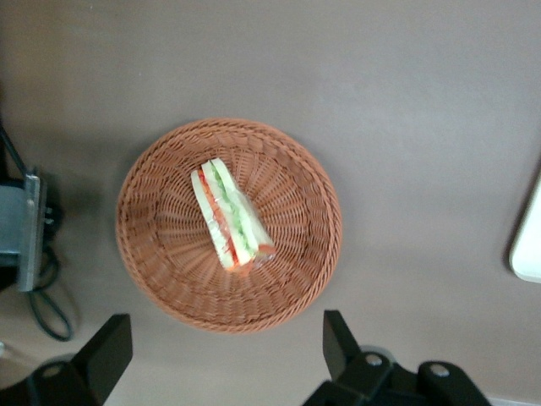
<question>Find the reddish-brown round wicker basket and give the pixel.</question>
<answer>(161,279)</answer>
<question>Give a pixel on a wrapped triangular sandwich, and its distance along the optical axis in centimetres.</question>
<answer>(229,214), 37.8 centimeters</answer>
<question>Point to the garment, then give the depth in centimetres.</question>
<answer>I don't see any garment in this image.</answer>
